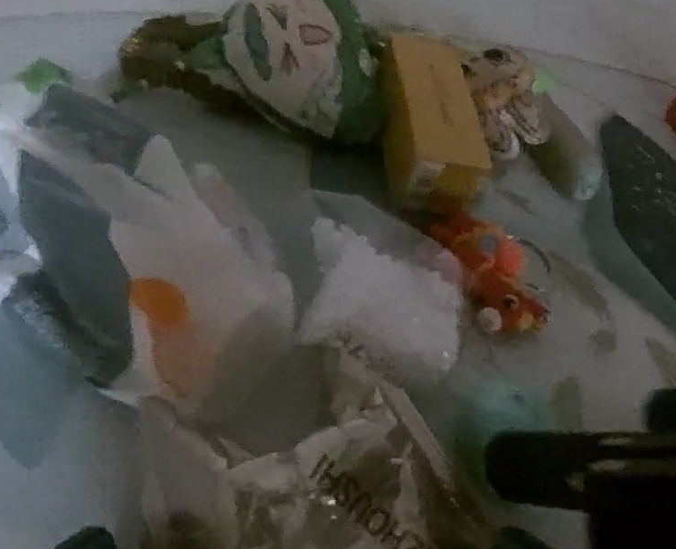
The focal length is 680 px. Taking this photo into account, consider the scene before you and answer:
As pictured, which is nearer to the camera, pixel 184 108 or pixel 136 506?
pixel 136 506

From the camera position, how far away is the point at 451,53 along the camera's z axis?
257 mm

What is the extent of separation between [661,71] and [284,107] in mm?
322

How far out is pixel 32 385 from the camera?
0.17 metres

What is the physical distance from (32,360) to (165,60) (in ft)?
0.43

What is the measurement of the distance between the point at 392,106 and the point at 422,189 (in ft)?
0.12

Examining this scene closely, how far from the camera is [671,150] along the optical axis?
351mm

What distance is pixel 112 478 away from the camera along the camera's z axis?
155mm

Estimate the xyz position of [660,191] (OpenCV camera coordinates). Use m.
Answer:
(0.162, -0.047, 0.314)

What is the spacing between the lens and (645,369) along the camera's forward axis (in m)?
0.24

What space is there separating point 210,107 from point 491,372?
14.4cm

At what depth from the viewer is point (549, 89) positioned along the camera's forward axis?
32.0 centimetres

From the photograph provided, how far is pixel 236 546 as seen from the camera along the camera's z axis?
0.12 m

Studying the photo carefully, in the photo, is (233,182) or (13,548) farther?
(233,182)

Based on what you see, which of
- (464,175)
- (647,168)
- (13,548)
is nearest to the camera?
(13,548)

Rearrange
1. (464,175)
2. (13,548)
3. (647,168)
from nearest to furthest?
(13,548) → (464,175) → (647,168)

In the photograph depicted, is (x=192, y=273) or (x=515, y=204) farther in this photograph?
(x=515, y=204)

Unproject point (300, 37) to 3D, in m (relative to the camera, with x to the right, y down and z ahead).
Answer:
(-0.012, -0.082, 0.222)

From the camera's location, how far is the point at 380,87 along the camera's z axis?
25.1cm

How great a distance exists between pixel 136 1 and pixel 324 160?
0.14m

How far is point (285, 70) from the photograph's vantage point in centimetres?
22.2

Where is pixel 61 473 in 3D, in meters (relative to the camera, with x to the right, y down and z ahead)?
(-0.069, 0.048, 0.153)

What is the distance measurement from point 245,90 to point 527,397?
14.4 cm
